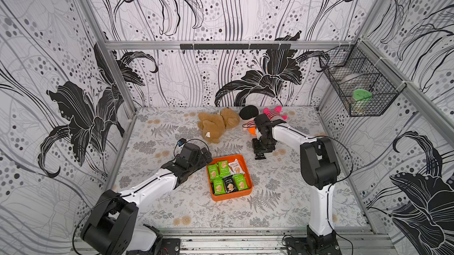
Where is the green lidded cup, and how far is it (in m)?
(359, 105), 0.833 m
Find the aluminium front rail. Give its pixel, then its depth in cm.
(228, 244), 76.4 cm
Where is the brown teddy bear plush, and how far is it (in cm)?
(213, 126), 101.3 cm
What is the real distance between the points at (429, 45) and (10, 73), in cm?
124.3
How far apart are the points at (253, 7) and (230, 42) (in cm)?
17.3
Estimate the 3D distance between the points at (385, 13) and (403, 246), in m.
0.899
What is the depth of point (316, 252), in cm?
67.9
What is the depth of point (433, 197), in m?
0.622
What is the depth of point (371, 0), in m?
0.819
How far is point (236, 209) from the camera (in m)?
0.849
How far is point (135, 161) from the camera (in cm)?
100.5
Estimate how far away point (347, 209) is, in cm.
84.5
